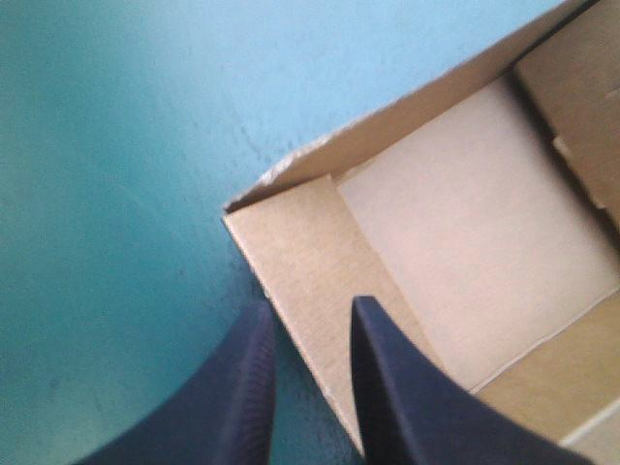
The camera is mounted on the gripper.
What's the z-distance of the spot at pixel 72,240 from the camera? Approximately 353 millimeters.
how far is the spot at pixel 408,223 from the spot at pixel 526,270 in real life Around 93 millimeters, point to point.
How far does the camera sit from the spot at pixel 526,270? Maybe 358 millimeters.
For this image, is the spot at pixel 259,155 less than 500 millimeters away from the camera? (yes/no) Yes.
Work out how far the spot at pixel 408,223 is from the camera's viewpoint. It's roughly 361 millimeters from the lens.
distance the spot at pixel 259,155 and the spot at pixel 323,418 Around 196 millimeters, point to point.
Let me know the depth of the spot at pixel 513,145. The camera is 372 millimeters from the spot at pixel 513,145.
